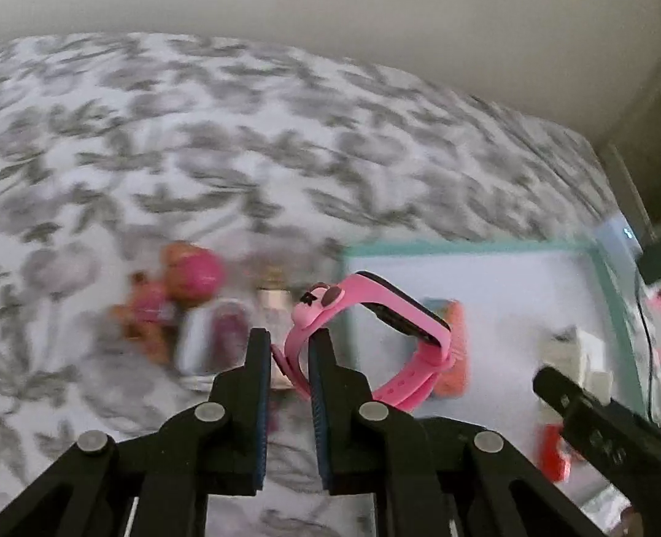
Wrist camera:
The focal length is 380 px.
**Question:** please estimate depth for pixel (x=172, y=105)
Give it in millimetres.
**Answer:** Maybe 322 mm.

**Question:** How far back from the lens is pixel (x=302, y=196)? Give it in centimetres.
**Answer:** Close to 30.4 cm.

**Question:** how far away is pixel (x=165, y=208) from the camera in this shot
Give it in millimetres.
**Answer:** I'd estimate 271 mm.

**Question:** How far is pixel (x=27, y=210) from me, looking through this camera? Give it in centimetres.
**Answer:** 23.4 cm or so.

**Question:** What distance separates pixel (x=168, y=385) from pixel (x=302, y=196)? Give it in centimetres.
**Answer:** approx 17.9 cm

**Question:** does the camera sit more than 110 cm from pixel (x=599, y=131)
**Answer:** No.

